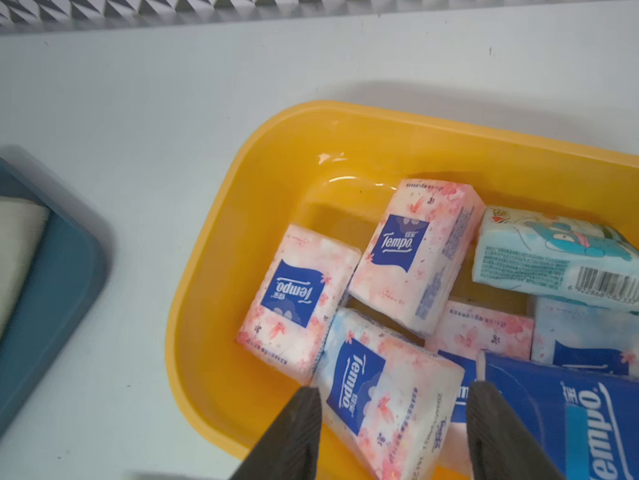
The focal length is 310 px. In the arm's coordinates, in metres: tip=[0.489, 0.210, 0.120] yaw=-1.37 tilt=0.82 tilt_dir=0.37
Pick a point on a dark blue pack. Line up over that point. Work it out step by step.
Dark blue pack: at (588, 422)
Where the gripper would land: (394, 374)
Error right in the image ≈ 0.072 m
Error up in the image ≈ -0.012 m
Image right, in the arm's axes = (cos(yaw), sin(yaw)) = (cos(-1.37), sin(-1.37)) = (0.199, -0.980)
Image up, in the arm's axes = (-sin(yaw), cos(yaw)) = (0.980, 0.199)
Move = error right × image right + error up × image up = 0.072 × (0.199, -0.980) + (-0.012) × (0.980, 0.199) = (0.003, -0.073) m
Goal = tip + move = (0.489, 0.210) + (0.003, -0.073) = (0.492, 0.137) m
Length of the move = √(0.003² + (-0.073)²) = 0.073 m
Lined up to begin with (within 0.02 m)? 0.073 ≥ 0.02, so no
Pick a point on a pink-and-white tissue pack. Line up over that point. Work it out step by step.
Pink-and-white tissue pack: at (383, 404)
Where the gripper would land: (394, 374)
Error right in the image ≈ -0.004 m
Error up in the image ≈ -0.011 m
Image right, in the arm's axes = (cos(yaw), sin(yaw)) = (cos(-1.37), sin(-1.37)) = (0.199, -0.980)
Image up, in the arm's axes = (-sin(yaw), cos(yaw)) = (0.980, 0.199)
Move = error right × image right + error up × image up = -0.004 × (0.199, -0.980) + (-0.011) × (0.980, 0.199) = (-0.012, 0.002) m
Goal = tip + move = (0.489, 0.210) + (-0.012, 0.002) = (0.477, 0.212) m
Length of the move = √((-0.012)² + 0.002²) = 0.012 m
Lined up to begin with (within 0.02 m)? 0.012 < 0.02, so yes
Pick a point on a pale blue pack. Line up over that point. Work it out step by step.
Pale blue pack: at (588, 342)
Where the gripper would land: (394, 374)
Error right in the image ≈ 0.088 m
Error up in the image ≈ 0.014 m
Image right, in the arm's axes = (cos(yaw), sin(yaw)) = (cos(-1.37), sin(-1.37)) = (0.199, -0.980)
Image up, in the arm's axes = (-sin(yaw), cos(yaw)) = (0.980, 0.199)
Move = error right × image right + error up × image up = 0.088 × (0.199, -0.980) + 0.014 × (0.980, 0.199) = (0.031, -0.083) m
Goal = tip + move = (0.489, 0.210) + (0.031, -0.083) = (0.520, 0.127) m
Length of the move = √(0.031² + (-0.083)²) = 0.089 m
Lined up to begin with (within 0.02 m)? 0.089 ≥ 0.02, so no
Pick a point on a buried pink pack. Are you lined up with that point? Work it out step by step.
Buried pink pack: at (478, 332)
Where the gripper would land: (394, 374)
Error right in the image ≈ 0.041 m
Error up in the image ≈ 0.017 m
Image right, in the arm's axes = (cos(yaw), sin(yaw)) = (cos(-1.37), sin(-1.37)) = (0.199, -0.980)
Image up, in the arm's axes = (-sin(yaw), cos(yaw)) = (0.980, 0.199)
Move = error right × image right + error up × image up = 0.041 × (0.199, -0.980) + 0.017 × (0.980, 0.199) = (0.025, -0.037) m
Goal = tip + move = (0.489, 0.210) + (0.025, -0.037) = (0.514, 0.173) m
Length of the move = √(0.025² + (-0.037)²) = 0.045 m
Lined up (within 0.02 m)? 0.045 ≥ 0.02, so no
